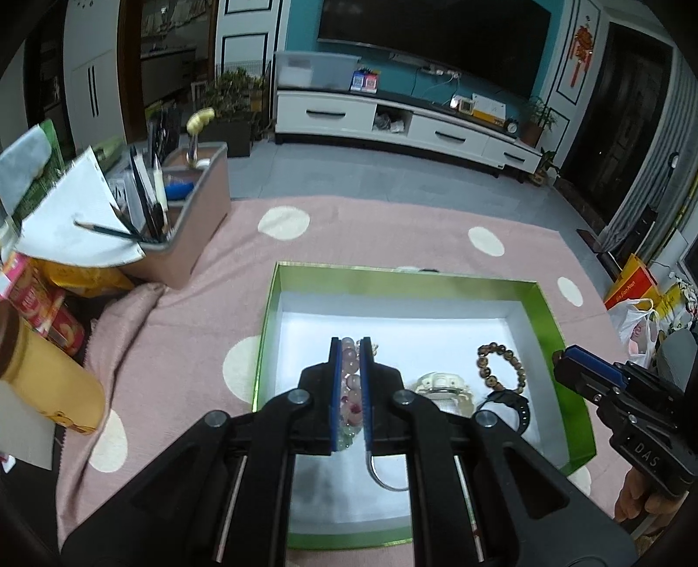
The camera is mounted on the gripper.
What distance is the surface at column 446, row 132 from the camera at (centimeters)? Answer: It's 151.3 centimeters away.
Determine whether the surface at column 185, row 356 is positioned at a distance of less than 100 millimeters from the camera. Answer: No
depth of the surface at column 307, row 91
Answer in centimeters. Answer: It's 127.1 centimeters away.
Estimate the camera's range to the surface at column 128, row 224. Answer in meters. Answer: 0.192 meters or so.
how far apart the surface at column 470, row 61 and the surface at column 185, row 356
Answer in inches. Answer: It's about 85.5 inches.
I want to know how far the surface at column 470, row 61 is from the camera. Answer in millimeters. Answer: The surface at column 470, row 61 sits about 1282 millimeters away.
